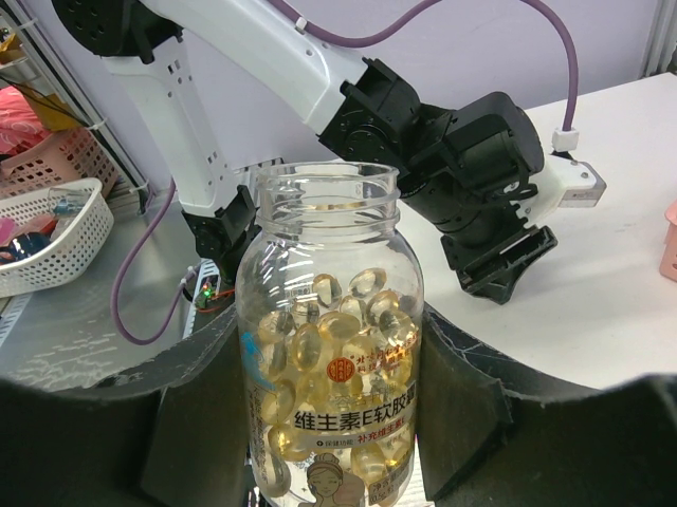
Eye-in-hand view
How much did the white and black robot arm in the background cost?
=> I can't tell from the photo.
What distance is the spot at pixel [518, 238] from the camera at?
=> It's 38.8 cm away.
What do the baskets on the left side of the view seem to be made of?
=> They seem to be made of plastic.
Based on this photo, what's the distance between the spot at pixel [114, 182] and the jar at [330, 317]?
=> Straight line: 103.1 cm.
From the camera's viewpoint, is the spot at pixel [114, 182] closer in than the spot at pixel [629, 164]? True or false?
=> False
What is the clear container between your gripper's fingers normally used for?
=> It is normally used for storing things, such as the soft capsules inside it.
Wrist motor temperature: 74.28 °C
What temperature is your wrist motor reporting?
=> My wrist motor is reporting 74.28 °C.
